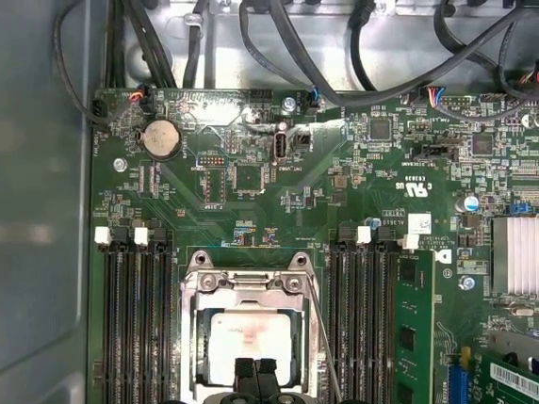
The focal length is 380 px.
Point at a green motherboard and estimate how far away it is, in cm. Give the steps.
Location: (249, 185)
Endpoints: (91, 259), (493, 267)
Apparent size = sqrt((493 - 91)^2 + (267 - 259)^2) = 402 px
Physical size ≈ 22.5 cm
Depth = focal length * physical size / apparent size = 380 * 22.5 / 402 = 21.3 cm
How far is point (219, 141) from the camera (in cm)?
21.1
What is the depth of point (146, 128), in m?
0.205
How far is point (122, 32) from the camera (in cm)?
22.7
